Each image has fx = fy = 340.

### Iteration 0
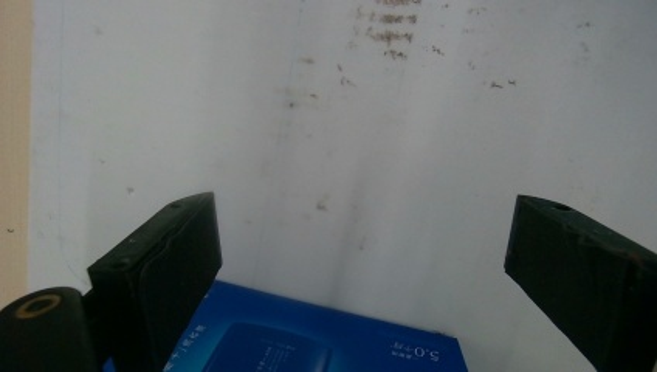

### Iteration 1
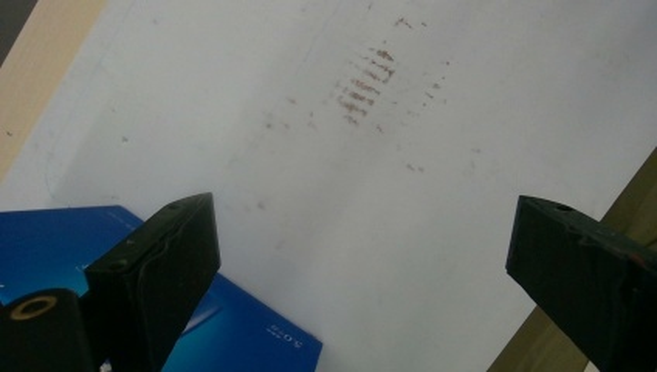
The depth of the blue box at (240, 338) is 10.0 inches.
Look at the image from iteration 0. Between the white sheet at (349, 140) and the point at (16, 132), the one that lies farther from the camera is the point at (16, 132).
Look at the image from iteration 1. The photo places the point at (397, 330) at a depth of 12.3 inches.
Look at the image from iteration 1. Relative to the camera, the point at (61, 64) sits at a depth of 13.5 inches.
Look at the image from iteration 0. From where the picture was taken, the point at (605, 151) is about 8.6 inches away.
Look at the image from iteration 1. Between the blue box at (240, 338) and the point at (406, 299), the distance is 5.9 inches.
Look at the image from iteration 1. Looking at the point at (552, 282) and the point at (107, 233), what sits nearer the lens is the point at (552, 282).
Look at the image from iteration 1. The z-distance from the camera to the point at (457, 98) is 11.9 inches.
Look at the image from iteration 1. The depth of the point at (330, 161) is 12.4 inches.
